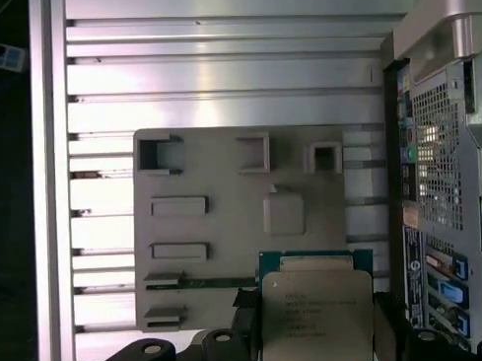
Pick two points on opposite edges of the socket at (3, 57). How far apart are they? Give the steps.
Physical span ≈ 7.2 cm
Edge pixels: (1, 68), (7, 45)
Span in the image = √((7 - 1)² + (68 - 45)²) = 24 px
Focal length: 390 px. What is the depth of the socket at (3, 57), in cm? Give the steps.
Depth = focal length · physical span / span in the image = 390 · 7.2 / 24 = 117.0 cm
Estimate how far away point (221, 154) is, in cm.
40.4
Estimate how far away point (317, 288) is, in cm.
14.4
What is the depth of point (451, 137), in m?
0.289
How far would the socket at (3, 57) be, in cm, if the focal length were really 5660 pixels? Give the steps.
Depth = focal length · physical span / span in the image = 5660 · 7.2 / 24 = 1698.0 cm
